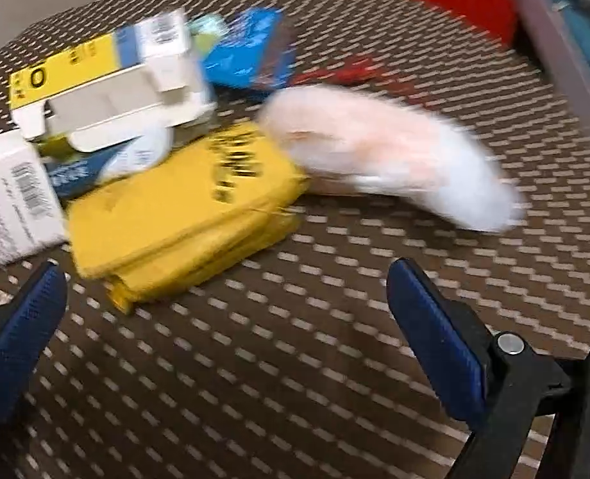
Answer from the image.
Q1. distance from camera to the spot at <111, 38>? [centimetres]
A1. 14.4cm

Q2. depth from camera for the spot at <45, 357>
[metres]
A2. 0.155m

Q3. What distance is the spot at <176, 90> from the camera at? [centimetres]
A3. 15.6cm

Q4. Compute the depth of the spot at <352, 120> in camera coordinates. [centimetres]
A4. 15.2cm

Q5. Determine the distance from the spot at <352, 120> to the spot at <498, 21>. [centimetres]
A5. 130.4cm

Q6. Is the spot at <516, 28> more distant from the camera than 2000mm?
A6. No

